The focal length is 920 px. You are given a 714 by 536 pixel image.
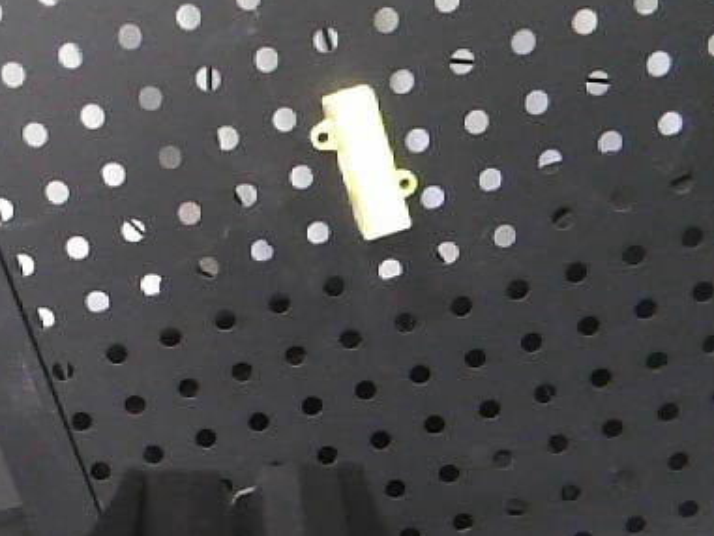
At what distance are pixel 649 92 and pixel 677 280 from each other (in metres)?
0.051

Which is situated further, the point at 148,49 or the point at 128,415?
the point at 128,415

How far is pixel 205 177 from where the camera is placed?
240 mm

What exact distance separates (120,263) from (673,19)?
15.4cm

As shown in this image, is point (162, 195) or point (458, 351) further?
point (458, 351)

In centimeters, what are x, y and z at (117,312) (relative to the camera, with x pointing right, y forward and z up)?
(-6.5, 24.5, -1.2)

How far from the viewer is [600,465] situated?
27.4 cm

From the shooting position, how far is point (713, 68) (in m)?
0.252

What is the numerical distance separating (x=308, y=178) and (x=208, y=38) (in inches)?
1.73

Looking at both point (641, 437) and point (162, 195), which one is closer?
point (162, 195)

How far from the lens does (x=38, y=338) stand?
0.243 meters

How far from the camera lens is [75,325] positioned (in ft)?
0.800

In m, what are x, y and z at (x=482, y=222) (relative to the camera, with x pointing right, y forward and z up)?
(0.033, 0.253, 0.012)

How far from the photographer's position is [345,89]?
0.788ft

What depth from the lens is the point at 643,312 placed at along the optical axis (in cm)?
26.7

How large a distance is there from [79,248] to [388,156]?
3.35 inches

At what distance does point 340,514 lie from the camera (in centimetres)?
9.7

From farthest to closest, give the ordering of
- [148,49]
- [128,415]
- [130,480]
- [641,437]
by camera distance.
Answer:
1. [641,437]
2. [128,415]
3. [148,49]
4. [130,480]

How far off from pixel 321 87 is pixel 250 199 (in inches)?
1.36

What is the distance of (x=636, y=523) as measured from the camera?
0.927 ft

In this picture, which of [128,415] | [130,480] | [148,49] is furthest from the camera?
[128,415]

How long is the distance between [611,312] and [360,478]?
17.2cm

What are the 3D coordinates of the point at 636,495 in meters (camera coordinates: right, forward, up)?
(0.079, 0.277, -0.066)
